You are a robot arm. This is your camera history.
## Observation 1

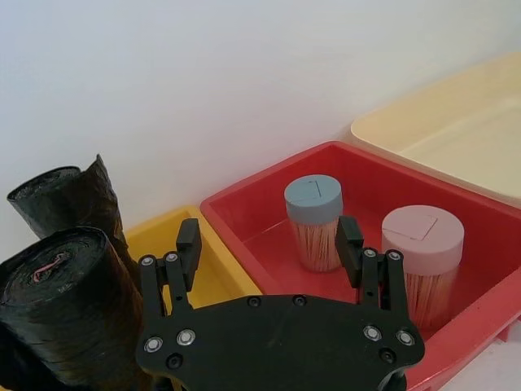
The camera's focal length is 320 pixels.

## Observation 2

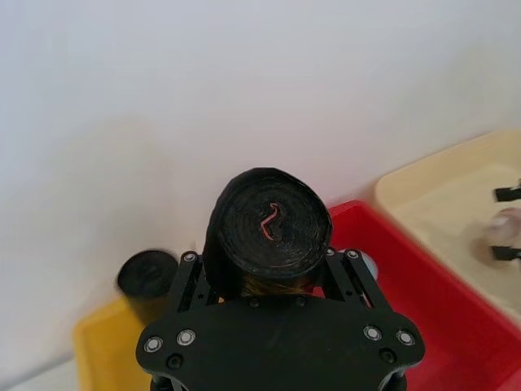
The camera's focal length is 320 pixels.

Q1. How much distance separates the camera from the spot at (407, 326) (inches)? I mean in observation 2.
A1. 4.2

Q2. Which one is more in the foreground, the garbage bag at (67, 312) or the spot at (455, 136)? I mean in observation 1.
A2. garbage bag at (67, 312)

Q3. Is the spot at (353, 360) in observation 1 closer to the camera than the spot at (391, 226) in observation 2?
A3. yes

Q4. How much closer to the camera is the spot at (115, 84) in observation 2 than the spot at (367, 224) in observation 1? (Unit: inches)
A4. 5.7

